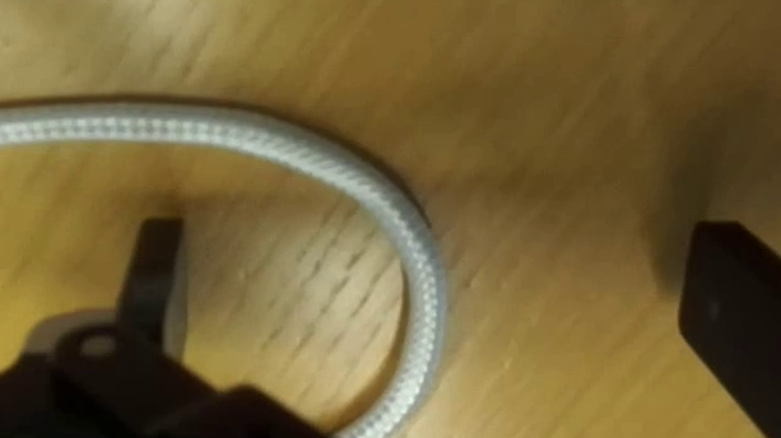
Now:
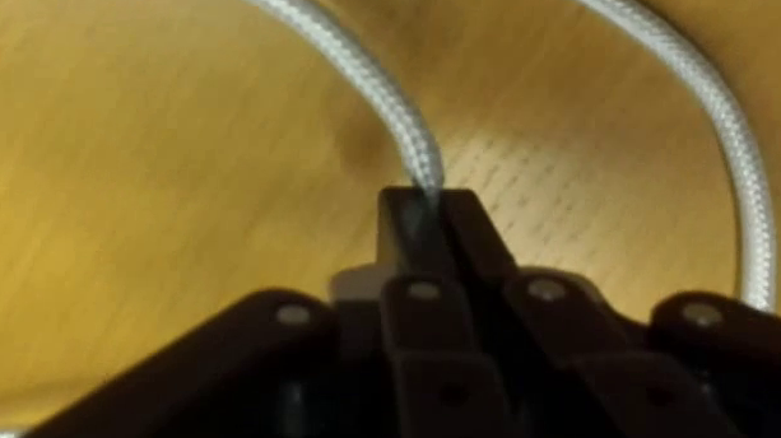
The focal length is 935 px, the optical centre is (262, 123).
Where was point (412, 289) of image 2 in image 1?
on the gripper
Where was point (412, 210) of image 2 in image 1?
on the gripper
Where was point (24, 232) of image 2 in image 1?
out of view
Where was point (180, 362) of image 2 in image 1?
on the gripper
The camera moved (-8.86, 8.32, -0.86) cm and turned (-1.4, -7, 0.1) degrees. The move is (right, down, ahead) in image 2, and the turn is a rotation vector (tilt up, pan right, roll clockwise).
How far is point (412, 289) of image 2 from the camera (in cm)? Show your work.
In image 1: it moves with the camera, so can't triangulate
Depth by eye ≈ 12.8 cm
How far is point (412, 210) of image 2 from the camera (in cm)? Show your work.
In image 1: it moves with the camera, so can't triangulate
Depth by eye ≈ 15.7 cm
